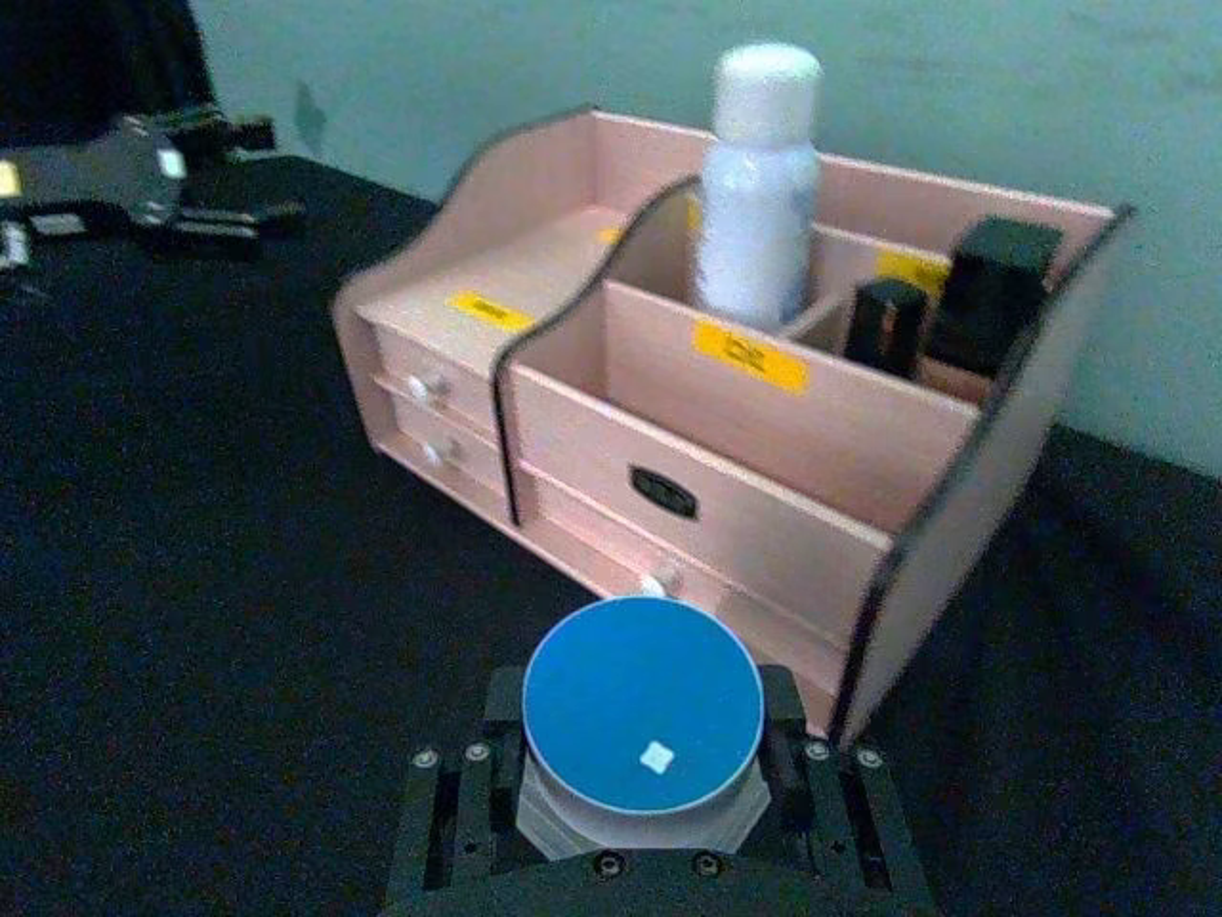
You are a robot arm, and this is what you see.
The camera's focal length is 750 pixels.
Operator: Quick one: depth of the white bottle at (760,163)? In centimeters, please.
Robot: 26.4 centimeters
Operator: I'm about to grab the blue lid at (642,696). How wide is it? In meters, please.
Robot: 0.046 meters
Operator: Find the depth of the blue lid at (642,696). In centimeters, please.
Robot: 14.5 centimeters
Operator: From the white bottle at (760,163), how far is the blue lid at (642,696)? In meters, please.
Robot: 0.197 meters
